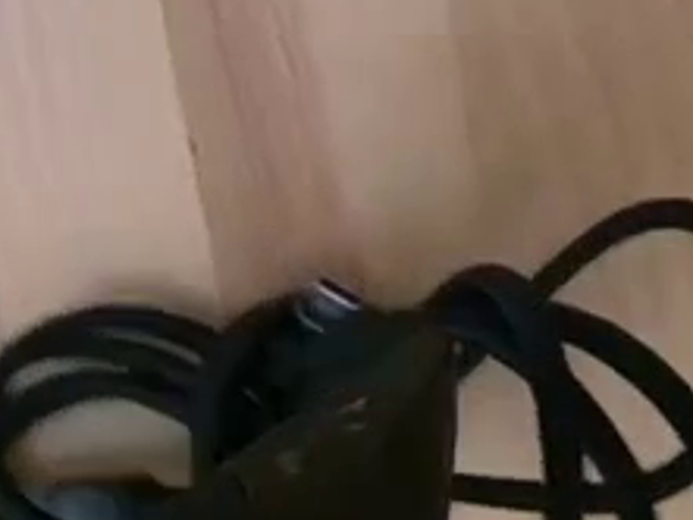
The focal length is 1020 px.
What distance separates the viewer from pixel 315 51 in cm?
15.2

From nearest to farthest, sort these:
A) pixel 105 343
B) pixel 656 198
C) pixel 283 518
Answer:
pixel 283 518, pixel 656 198, pixel 105 343

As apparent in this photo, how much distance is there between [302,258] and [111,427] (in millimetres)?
45

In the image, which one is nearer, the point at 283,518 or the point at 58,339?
the point at 283,518

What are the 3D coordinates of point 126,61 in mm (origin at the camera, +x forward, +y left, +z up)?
(161, 32, 30)

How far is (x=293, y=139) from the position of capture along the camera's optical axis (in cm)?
15.6

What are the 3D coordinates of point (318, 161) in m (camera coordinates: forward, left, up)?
(0.156, 0.003, 0.015)

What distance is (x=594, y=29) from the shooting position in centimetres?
13.9

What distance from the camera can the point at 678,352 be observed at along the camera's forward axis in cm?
14.7

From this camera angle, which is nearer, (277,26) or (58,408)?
(277,26)

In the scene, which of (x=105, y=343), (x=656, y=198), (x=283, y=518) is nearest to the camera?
(x=283, y=518)

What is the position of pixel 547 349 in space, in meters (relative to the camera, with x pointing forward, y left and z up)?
(0.124, -0.025, -0.011)

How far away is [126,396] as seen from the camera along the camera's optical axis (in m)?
0.173

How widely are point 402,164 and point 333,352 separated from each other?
29 mm

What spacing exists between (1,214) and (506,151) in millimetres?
81

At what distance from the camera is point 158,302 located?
0.170 meters

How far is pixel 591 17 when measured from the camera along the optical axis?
0.455 feet

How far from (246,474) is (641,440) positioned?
0.311 ft

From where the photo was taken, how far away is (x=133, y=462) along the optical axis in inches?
7.08

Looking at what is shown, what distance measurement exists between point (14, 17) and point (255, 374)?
0.065 metres

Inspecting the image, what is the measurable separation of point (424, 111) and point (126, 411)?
70mm

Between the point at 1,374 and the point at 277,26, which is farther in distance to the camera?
the point at 1,374

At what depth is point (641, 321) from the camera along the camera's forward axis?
0.485ft
